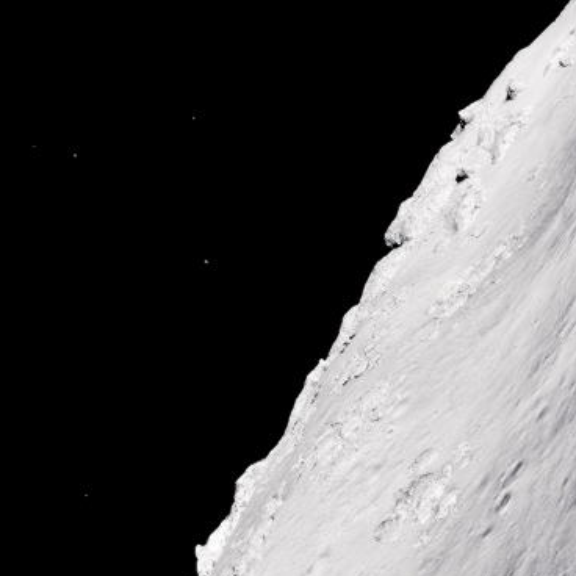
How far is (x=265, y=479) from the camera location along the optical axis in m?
44.0

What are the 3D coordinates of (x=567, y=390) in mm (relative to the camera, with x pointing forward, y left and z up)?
(16085, -9283, -3334)

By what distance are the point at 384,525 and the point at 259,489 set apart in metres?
24.0

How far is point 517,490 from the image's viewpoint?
598 inches

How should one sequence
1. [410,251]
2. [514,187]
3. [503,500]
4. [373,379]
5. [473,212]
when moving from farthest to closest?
[410,251] → [473,212] → [514,187] → [373,379] → [503,500]

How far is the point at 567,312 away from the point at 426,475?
29.7 ft

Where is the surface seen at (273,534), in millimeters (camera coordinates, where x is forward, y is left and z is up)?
(32065, 651, -14804)

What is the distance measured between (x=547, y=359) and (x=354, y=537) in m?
11.9

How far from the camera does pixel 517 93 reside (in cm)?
7291

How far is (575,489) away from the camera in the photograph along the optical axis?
12.5 metres

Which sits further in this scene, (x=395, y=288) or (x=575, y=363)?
(x=395, y=288)

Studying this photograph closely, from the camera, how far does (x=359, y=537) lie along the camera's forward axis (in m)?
23.3

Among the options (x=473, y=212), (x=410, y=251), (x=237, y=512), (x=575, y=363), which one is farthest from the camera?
(x=410, y=251)

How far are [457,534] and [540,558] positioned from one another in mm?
4824

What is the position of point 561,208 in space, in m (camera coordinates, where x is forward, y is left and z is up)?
(31.22, -18.14, 5.26)

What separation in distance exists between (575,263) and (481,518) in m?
12.9

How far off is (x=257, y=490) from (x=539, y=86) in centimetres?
6534

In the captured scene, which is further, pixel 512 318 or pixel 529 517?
pixel 512 318

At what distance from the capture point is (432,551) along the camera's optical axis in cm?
1750

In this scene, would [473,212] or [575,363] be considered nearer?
[575,363]

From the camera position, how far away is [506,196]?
51.9 metres

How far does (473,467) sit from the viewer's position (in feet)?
62.2

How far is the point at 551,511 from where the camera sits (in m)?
13.0
